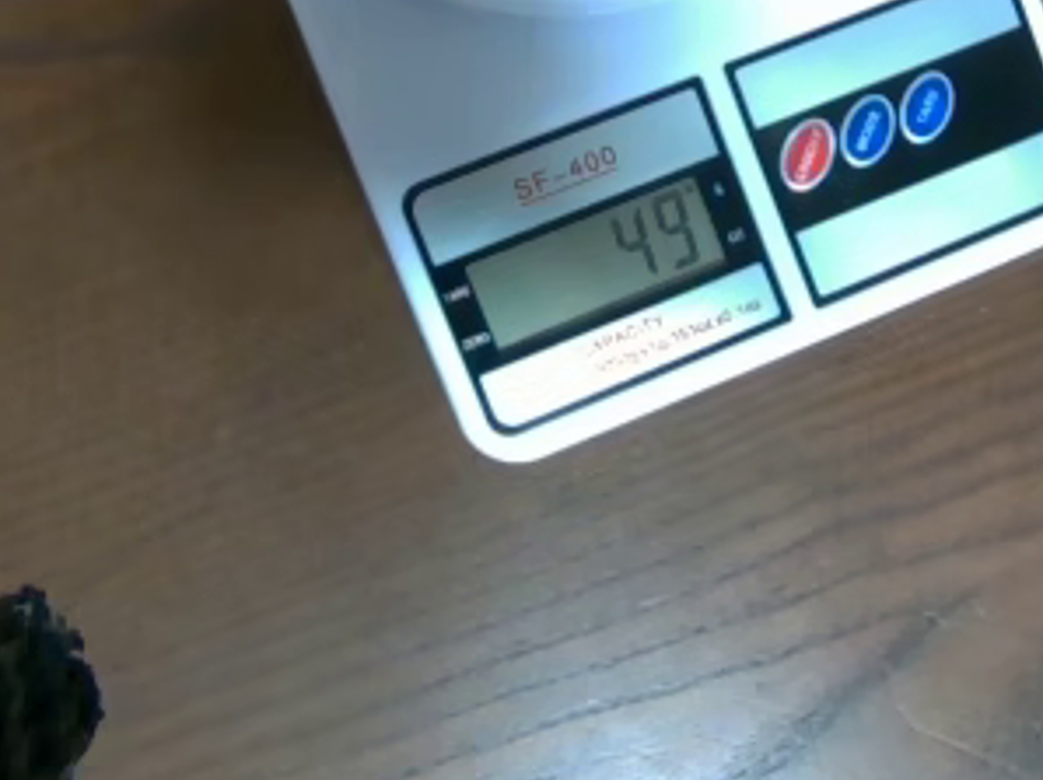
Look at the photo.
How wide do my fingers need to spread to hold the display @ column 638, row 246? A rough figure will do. approx. 2 cm
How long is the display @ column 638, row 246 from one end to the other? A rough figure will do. approx. 5 cm
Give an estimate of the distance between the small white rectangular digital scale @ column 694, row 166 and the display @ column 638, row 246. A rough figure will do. approx. 2 cm
